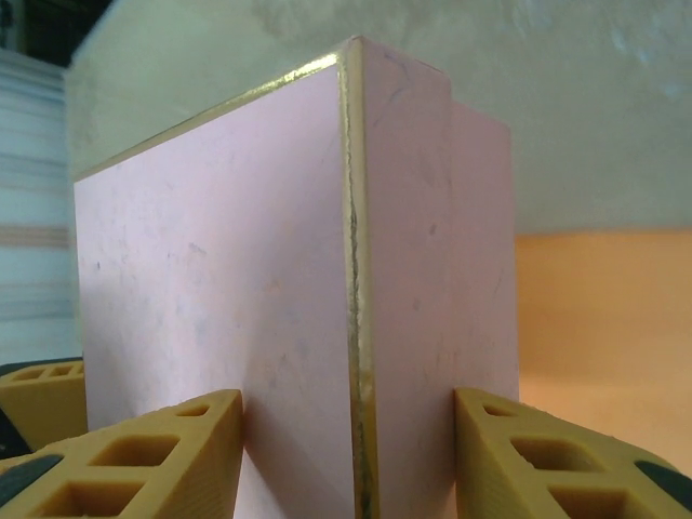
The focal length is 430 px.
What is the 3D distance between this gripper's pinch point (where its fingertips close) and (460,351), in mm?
29

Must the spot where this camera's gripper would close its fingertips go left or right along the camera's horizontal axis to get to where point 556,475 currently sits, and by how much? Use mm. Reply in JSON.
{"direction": "right", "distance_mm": 30}

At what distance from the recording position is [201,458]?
69 mm

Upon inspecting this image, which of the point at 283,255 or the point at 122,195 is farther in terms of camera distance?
the point at 122,195

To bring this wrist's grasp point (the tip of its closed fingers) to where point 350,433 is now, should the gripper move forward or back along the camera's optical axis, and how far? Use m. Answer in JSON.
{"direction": "back", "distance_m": 0.021}

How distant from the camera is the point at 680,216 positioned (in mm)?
164

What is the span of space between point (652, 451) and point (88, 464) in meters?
0.20

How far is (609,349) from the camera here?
179 millimetres

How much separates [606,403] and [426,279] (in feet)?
0.48

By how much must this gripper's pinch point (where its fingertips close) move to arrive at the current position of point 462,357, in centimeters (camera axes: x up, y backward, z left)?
(1.1, -0.3, -2.6)

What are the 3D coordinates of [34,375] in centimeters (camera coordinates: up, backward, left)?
(-5.2, -18.5, 13.6)

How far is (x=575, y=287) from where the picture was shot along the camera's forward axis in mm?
187

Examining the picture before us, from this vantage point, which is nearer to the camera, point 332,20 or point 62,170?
point 332,20

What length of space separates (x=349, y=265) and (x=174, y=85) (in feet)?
1.39

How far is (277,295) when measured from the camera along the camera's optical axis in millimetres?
83

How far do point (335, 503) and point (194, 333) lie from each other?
52mm

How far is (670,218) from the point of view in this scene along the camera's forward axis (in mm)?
166

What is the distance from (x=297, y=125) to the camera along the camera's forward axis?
0.256ft

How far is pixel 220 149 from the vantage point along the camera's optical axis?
9.5 centimetres

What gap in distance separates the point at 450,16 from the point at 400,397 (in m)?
0.22

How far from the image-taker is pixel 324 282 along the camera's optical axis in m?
0.07

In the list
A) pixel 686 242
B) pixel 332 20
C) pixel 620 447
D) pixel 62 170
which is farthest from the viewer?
pixel 62 170

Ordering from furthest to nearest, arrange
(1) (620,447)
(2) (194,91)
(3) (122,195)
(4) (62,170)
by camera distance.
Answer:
1. (4) (62,170)
2. (2) (194,91)
3. (3) (122,195)
4. (1) (620,447)

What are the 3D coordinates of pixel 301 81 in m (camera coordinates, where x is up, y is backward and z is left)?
(0.032, -0.077, 0.008)

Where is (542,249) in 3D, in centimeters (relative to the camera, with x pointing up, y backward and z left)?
(0.4, -19.6, -9.2)

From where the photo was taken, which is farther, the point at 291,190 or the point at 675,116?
the point at 675,116

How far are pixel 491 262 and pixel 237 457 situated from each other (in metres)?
0.08
